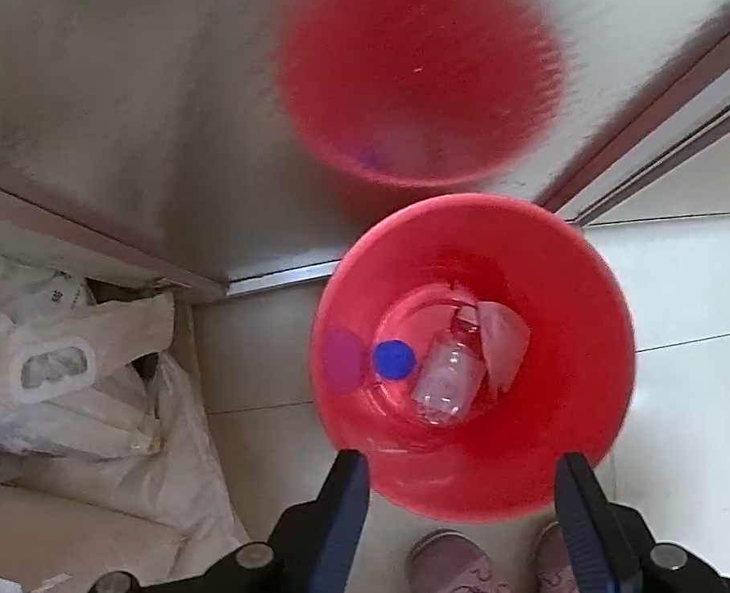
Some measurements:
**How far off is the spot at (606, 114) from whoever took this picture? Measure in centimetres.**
The distance between the lens and the spot at (606, 114) is 21.9 cm.

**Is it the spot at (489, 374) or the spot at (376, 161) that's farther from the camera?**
From the camera's viewpoint, the farther of the spot at (489, 374) and the spot at (376, 161) is the spot at (489, 374).

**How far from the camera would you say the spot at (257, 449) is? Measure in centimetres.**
From where the picture was taken, the spot at (257, 449) is about 53.0 cm away.

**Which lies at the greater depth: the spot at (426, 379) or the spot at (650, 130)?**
Of the pair the spot at (426, 379) and the spot at (650, 130), the one farther out is the spot at (426, 379).

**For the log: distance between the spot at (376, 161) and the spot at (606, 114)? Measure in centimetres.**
A straight line from the spot at (376, 161) to the spot at (606, 114) would be 12.4 cm long.

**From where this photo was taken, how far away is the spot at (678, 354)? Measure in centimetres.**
The spot at (678, 354) appears at a camera distance of 51.2 cm.

